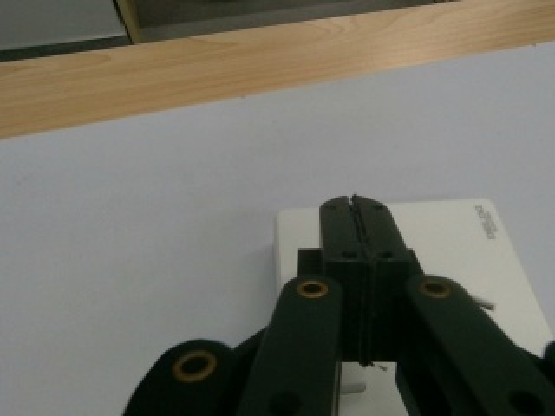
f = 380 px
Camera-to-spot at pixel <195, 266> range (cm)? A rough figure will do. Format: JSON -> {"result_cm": 16}
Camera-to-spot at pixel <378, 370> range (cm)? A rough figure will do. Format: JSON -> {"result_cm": 9}
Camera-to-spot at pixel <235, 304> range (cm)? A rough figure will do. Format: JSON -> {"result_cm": 15}
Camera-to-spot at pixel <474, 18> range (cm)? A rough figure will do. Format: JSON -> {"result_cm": 30}
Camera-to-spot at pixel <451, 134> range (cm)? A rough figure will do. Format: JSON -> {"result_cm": 19}
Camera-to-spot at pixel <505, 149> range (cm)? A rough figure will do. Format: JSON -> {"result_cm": 19}
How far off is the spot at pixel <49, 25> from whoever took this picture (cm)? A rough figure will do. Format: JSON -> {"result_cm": 113}
